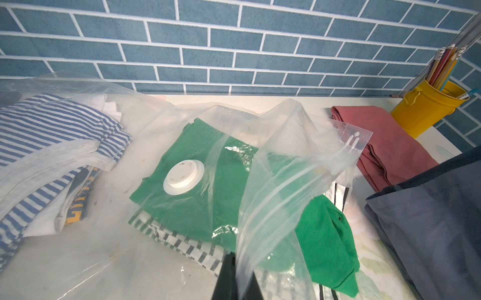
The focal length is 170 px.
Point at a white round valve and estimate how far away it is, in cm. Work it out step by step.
Pixel: (186, 173)
Edges: (173, 166), (193, 187)
Span in the image = √((193 − 173)² + (187 − 166)²) = 29 px
Actual span ≈ 4.6 cm
Distance = focal length × actual span ÷ span in the image = 170 × 4.6 ÷ 29 = 27.0 cm
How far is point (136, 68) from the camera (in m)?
0.384
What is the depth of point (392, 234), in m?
0.256
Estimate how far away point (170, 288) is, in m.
0.207
